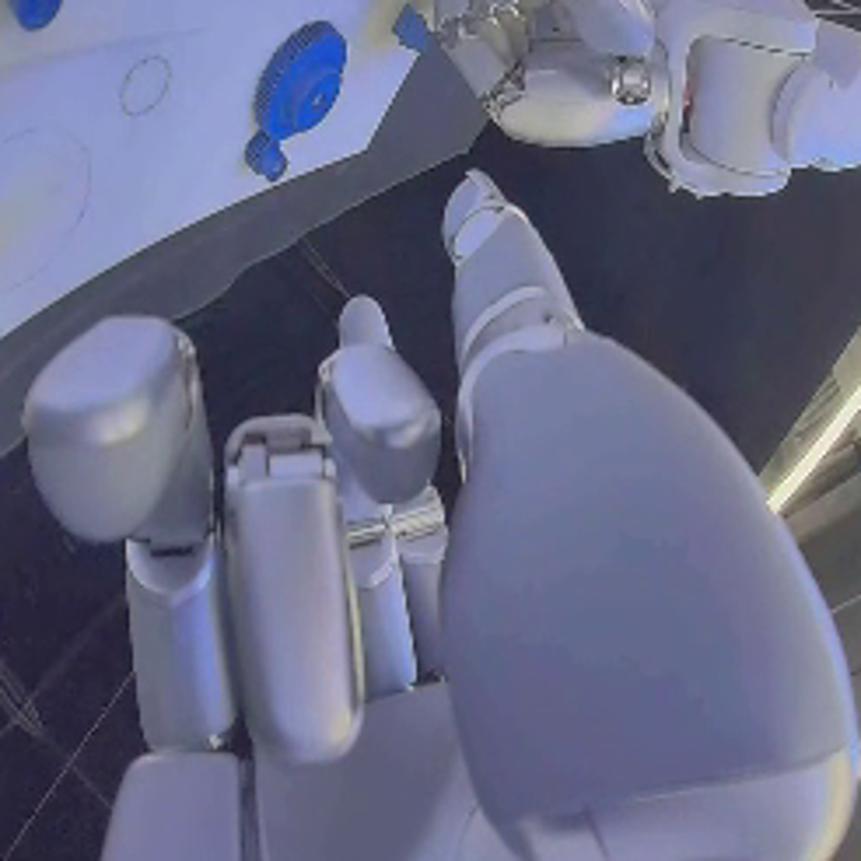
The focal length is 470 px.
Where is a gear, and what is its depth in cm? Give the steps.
Position in the image: (299, 85)
Edge pixels: (274, 137), (330, 24)
Size in pixels = √((330 - 274)² + (137 - 24)²) = 126 px
Physical size ≈ 5.8 cm
Depth = focal length · physical size / size in pixels = 470 · 5.8 / 126 = 21.6 cm
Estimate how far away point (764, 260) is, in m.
1.080
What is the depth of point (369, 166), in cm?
44.7
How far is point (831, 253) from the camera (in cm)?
108.5
